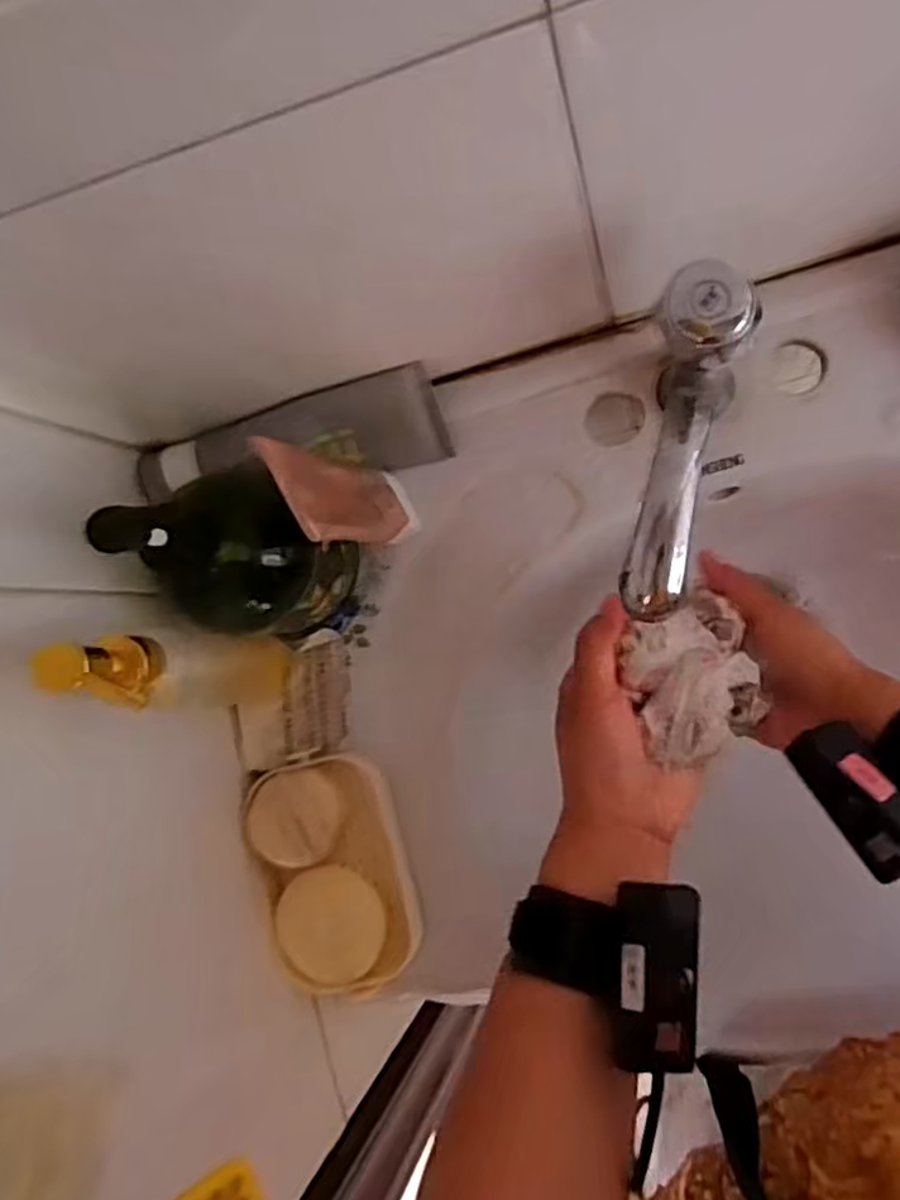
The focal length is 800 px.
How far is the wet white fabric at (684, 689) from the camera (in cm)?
41.8
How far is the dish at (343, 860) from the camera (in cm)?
46.5
